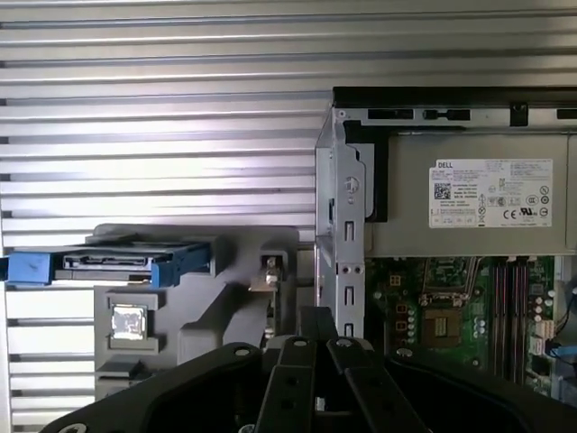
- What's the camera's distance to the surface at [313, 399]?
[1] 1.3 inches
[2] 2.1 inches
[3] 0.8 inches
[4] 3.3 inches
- 4
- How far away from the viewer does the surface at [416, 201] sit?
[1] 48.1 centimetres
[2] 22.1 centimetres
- 2
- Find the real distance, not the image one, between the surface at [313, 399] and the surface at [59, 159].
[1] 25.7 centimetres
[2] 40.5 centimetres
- 2
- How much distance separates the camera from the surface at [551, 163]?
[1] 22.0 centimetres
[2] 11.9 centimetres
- 1
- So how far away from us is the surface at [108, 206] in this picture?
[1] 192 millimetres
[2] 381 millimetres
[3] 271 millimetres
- 2
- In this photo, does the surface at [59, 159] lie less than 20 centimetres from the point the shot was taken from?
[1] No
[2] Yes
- 1
